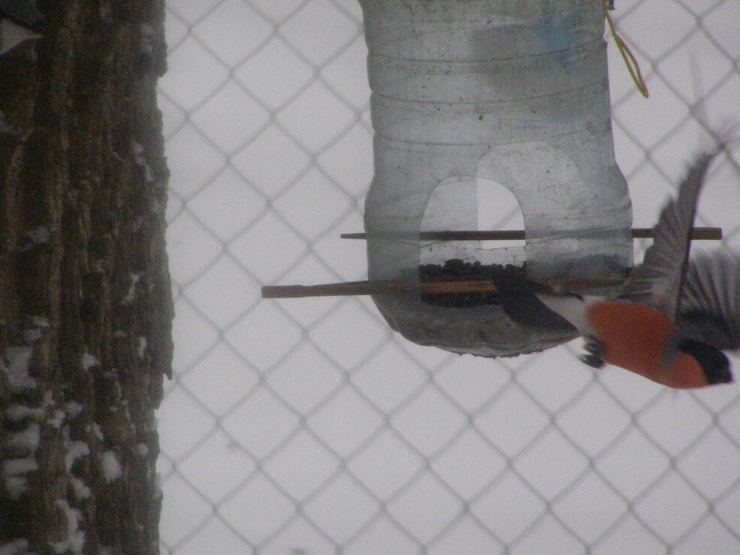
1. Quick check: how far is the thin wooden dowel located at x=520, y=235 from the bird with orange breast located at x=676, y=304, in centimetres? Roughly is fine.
11
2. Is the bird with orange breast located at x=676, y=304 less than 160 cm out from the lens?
Yes.
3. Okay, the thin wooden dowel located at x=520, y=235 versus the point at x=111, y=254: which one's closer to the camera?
point at x=111, y=254
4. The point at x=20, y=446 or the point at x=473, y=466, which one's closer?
point at x=20, y=446
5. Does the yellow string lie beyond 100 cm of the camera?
No.
